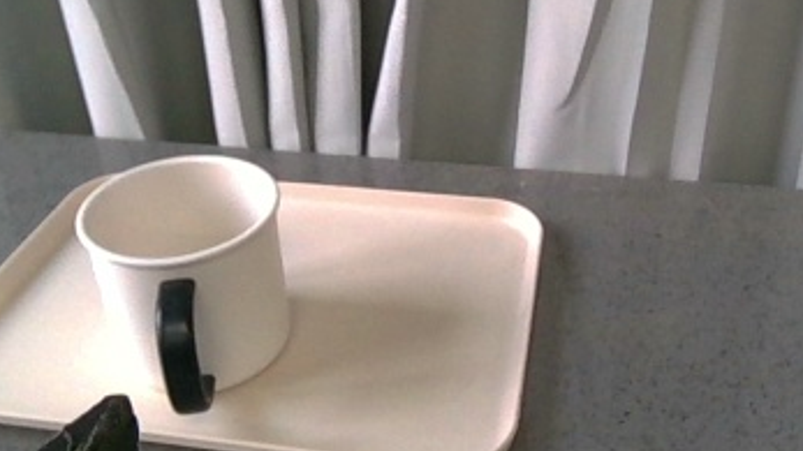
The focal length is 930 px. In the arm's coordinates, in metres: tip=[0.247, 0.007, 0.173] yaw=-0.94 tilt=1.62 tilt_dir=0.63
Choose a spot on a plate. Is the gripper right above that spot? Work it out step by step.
Plate: pixel (401, 327)
Spot straight below the gripper: below the image
Offset right in the image ≈ -0.037 m
Offset up in the image ≈ 0.344 m
Image right, in the arm's axes = (cos(yaw), sin(yaw)) = (cos(-0.94), sin(-0.94)) = (0.590, -0.808)
Image up, in the arm's axes = (-sin(yaw), cos(yaw)) = (0.808, 0.590)
Move = offset right × image right + offset up × image up = -0.037 × (0.590, -0.808) + 0.344 × (0.808, 0.590) = (0.256, 0.233) m
Goal = tip + move = (0.247, 0.007) + (0.256, 0.233) = (0.503, 0.240) m
Distance to move = √(0.256² + 0.233²) = 0.346 m
Lined up (within 0.02 m)? 0.346 ≥ 0.02, so no
